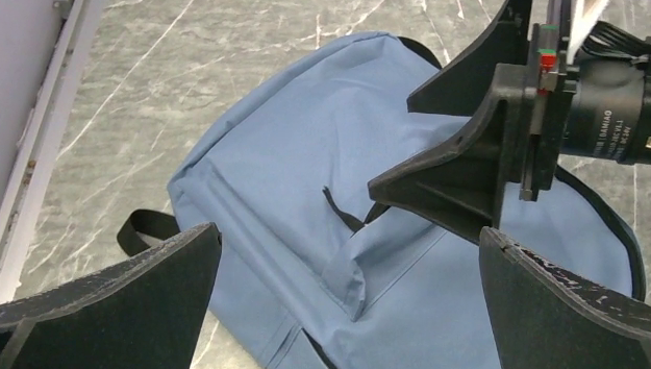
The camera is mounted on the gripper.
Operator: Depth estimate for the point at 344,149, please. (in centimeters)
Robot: Somewhere near 39.1 centimeters.
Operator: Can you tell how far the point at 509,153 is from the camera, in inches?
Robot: The point at 509,153 sits about 7.5 inches away.
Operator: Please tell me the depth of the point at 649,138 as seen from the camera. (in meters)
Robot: About 0.199 meters.
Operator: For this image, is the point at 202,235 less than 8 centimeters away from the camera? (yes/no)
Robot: No.
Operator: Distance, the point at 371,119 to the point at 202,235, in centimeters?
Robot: 28.4 centimeters
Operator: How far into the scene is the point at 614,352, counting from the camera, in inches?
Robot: Estimated at 2.5 inches.
